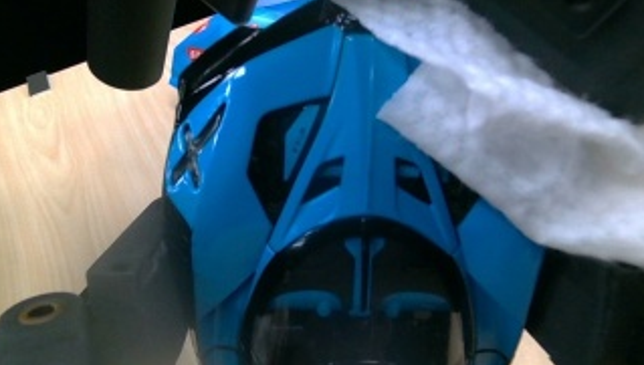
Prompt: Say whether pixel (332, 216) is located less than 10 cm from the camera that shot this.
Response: Yes.

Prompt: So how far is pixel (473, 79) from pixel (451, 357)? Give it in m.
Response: 0.044 m.

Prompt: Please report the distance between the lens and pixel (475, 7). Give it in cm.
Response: 6.7 cm.

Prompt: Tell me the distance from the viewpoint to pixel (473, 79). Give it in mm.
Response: 67 mm.

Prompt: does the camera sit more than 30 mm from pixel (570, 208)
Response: Yes.

